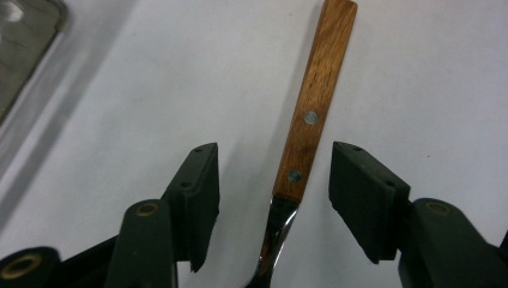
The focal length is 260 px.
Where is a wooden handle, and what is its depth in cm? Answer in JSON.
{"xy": [332, 34], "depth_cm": 12.0}
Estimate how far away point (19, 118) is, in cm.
12.3
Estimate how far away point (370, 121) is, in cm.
12.7
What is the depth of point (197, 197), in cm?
6.9
